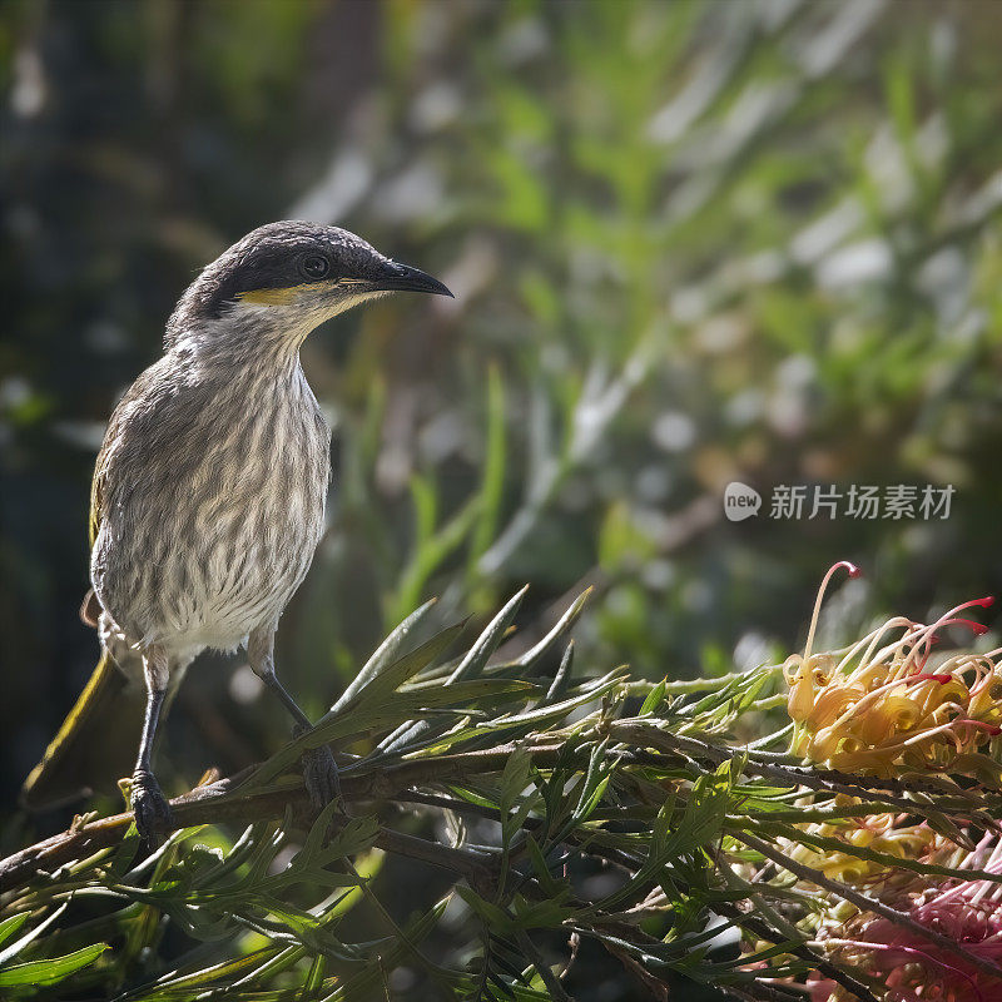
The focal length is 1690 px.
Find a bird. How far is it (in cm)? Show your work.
Position in the image: (217, 486)
Endpoints: (137, 827), (302, 221)
Size in the image = √((302 - 137)² + (827 - 221)²) = 628 px
True size ≈ 12.5 cm
Depth = focal length · true size / size in the image = 1690 · 12.5 / 628 = 33.6 cm
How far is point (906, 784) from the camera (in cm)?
27.2
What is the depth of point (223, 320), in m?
0.336
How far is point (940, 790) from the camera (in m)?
0.271
